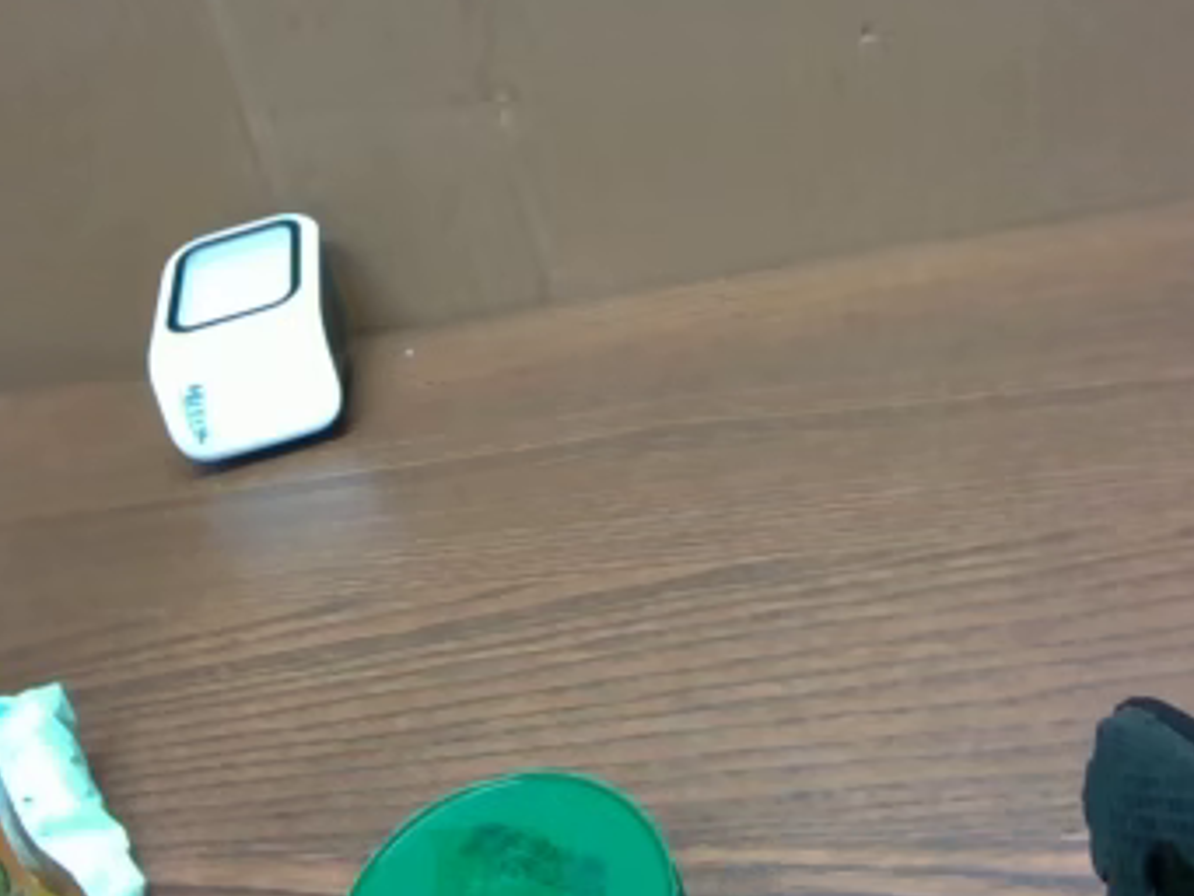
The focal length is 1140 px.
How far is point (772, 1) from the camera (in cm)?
56.3
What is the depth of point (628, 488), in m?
0.47
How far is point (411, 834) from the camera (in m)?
0.23
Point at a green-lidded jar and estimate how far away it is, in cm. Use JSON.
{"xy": [523, 880], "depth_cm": 20.9}
